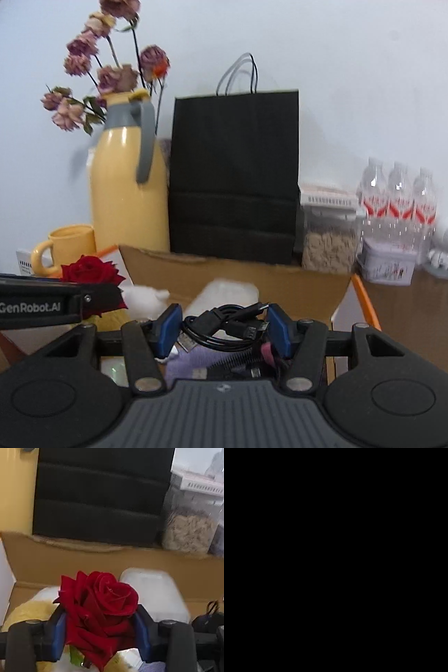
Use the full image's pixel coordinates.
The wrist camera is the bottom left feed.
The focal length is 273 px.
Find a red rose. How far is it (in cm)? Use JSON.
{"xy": [98, 606], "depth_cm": 13.2}
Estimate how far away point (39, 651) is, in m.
0.097
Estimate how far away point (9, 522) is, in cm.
33.2
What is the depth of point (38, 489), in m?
0.450
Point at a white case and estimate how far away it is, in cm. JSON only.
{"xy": [153, 588], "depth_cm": 29.0}
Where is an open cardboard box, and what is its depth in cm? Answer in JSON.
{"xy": [122, 551], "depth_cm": 31.1}
